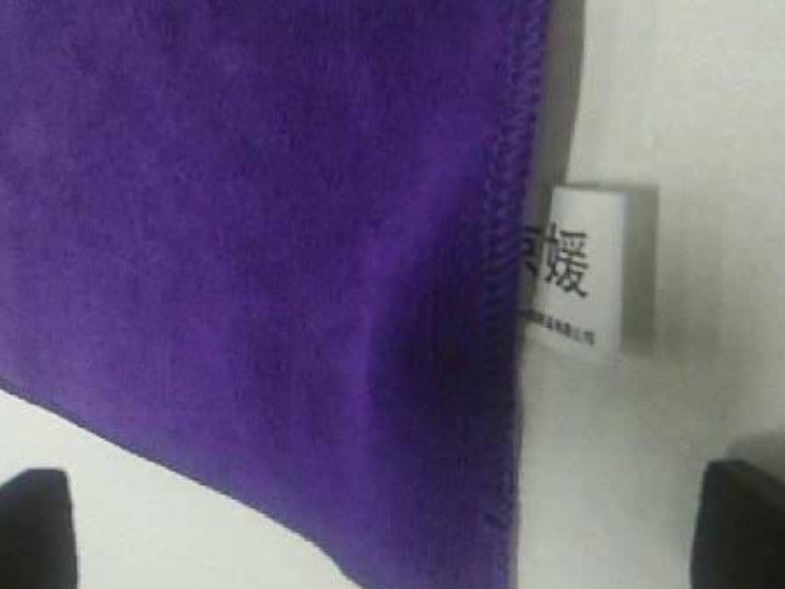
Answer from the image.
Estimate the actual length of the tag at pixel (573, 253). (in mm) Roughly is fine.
24 mm

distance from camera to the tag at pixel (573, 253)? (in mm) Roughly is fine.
119 mm

